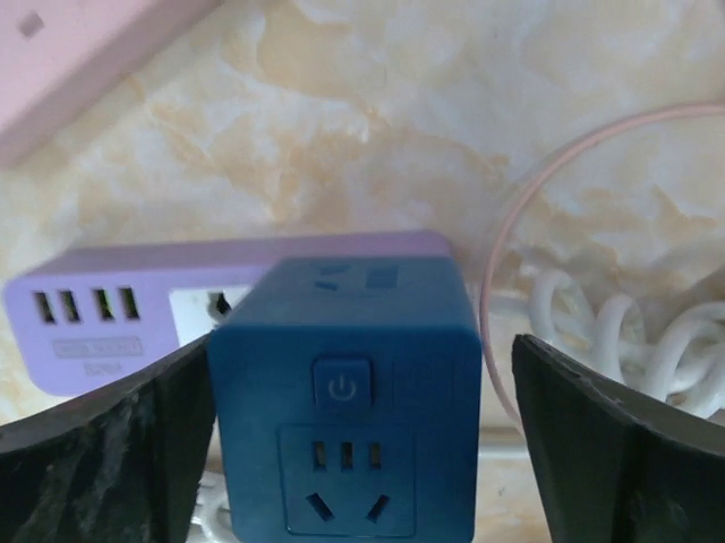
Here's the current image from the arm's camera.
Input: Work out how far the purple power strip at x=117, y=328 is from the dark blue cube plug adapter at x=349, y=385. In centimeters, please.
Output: Roughly 11.1 cm in a straight line.
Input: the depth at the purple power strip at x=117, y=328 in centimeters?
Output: About 17.5 cm from the camera.
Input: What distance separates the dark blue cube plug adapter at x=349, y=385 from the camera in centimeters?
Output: Maybe 10.3 cm.
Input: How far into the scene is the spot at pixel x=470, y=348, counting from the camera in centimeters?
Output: It's roughly 10.0 cm from the lens.
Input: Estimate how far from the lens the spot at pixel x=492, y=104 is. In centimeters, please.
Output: Approximately 16.7 cm.
